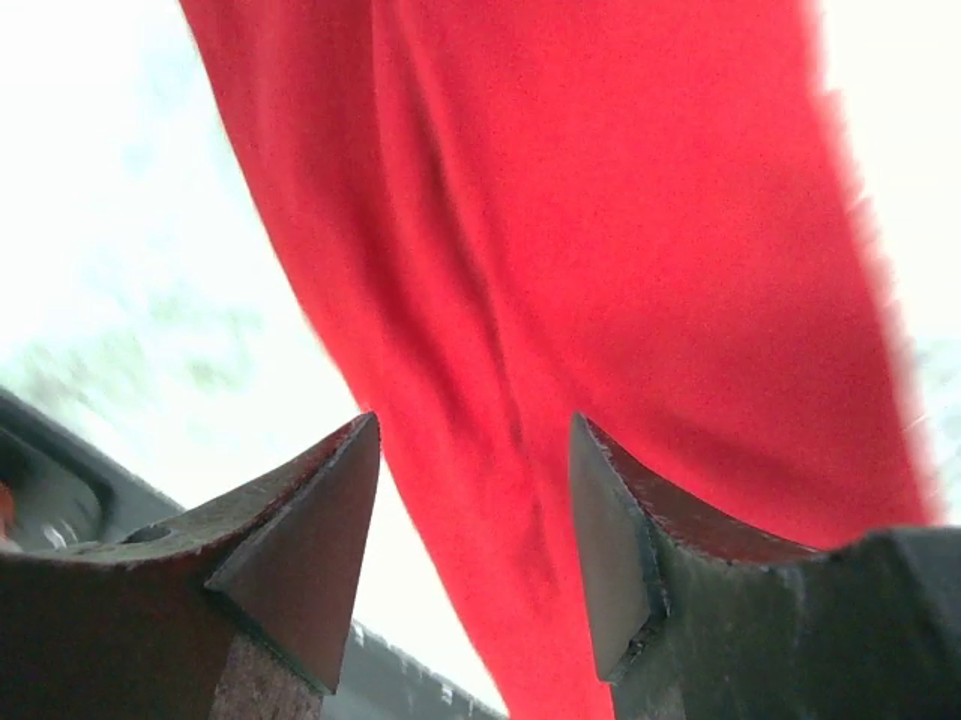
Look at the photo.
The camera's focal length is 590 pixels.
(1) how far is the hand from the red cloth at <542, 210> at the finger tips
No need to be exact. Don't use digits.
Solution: nine centimetres
